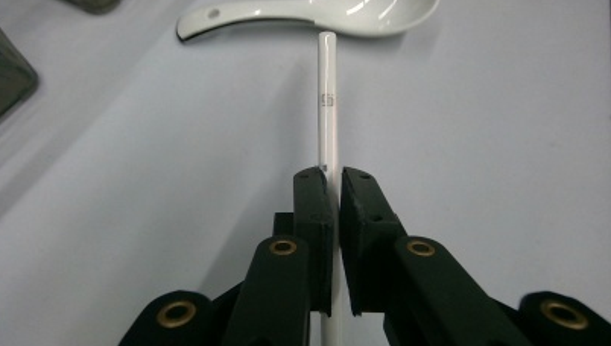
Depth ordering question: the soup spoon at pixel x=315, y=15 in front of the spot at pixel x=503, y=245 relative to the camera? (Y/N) N.
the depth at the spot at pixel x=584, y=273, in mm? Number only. 138
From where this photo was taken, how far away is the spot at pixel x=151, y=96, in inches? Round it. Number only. 6
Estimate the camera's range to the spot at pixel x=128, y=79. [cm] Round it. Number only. 15
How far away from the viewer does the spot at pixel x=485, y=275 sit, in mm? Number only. 132
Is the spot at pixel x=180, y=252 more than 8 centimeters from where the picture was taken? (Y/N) Y.
